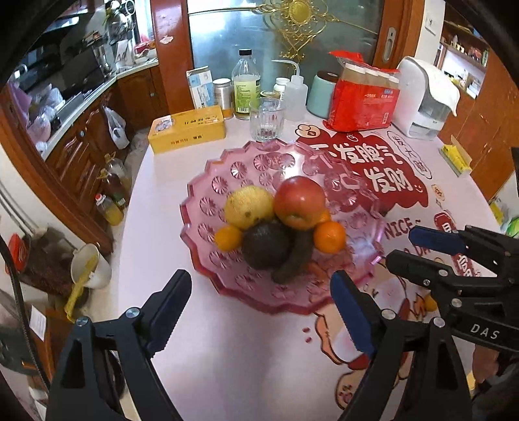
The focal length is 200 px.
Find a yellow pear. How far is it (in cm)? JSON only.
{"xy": [247, 207], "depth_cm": 24.3}
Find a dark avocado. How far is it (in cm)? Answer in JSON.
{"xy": [266, 245], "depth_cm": 22.7}
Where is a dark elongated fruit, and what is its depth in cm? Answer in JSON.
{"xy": [295, 258], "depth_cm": 23.9}
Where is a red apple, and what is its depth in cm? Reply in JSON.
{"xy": [300, 201], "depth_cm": 22.9}
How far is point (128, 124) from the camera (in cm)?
146.6
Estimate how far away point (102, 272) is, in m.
0.86
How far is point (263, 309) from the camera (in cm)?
18.0
